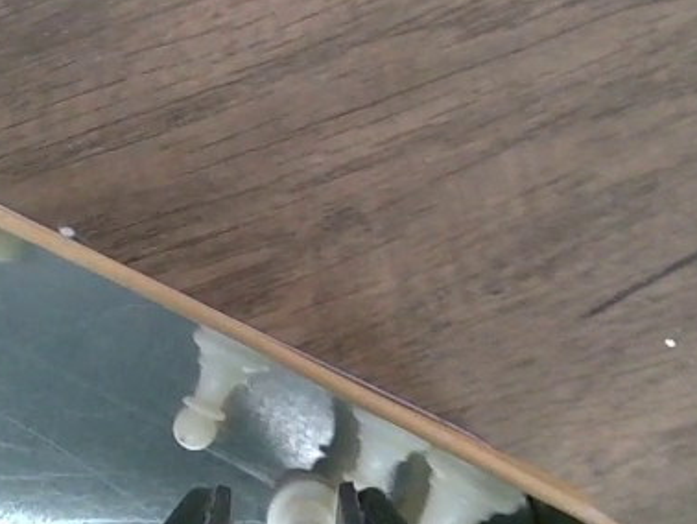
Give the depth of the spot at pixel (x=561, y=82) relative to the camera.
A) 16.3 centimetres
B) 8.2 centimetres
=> A
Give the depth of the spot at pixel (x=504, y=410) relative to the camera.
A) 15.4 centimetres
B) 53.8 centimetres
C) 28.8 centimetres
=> A
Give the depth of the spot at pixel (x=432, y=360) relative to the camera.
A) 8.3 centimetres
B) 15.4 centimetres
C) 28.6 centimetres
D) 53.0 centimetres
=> B
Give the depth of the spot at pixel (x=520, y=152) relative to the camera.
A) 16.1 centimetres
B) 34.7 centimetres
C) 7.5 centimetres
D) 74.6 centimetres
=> A
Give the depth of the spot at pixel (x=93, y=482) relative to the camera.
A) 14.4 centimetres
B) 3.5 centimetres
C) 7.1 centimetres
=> A
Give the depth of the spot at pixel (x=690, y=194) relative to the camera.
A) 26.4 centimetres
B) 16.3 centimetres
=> B
